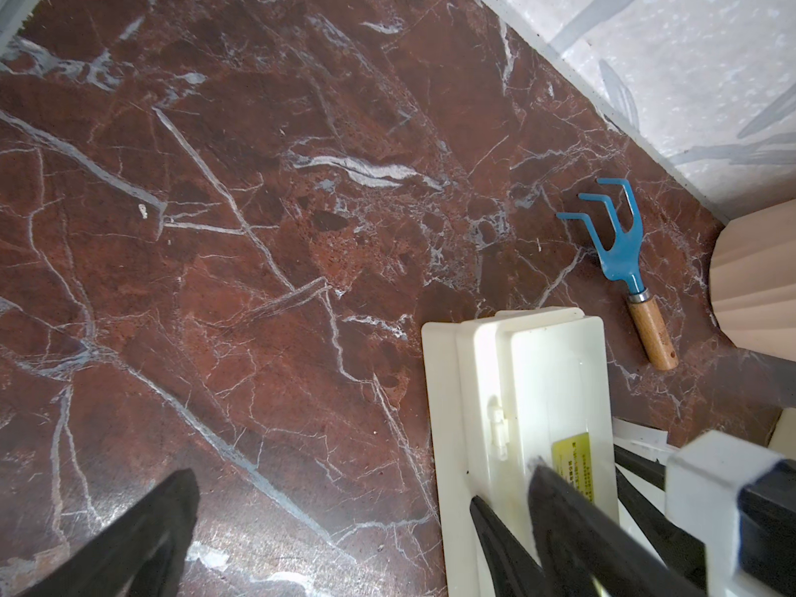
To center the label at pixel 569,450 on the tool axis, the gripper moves 12.8 cm right and 8.3 cm down.
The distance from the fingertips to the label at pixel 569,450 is 17.2 cm.
